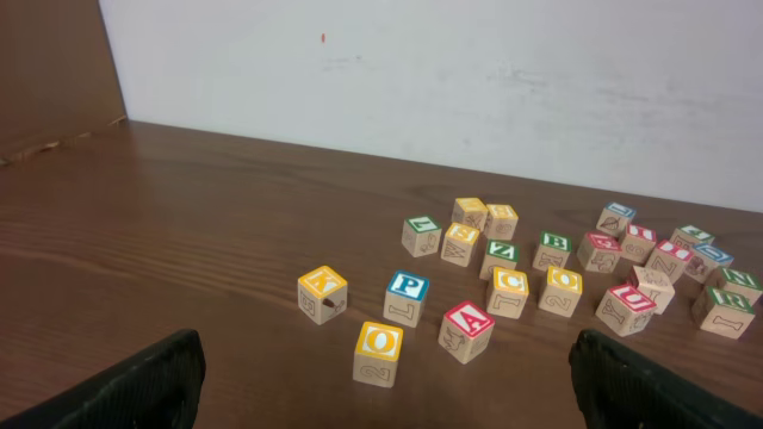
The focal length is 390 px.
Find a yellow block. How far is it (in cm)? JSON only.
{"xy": [322, 293], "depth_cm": 30.4}
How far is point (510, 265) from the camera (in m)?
0.366
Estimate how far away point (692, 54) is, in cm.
49.6
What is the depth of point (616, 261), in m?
0.401
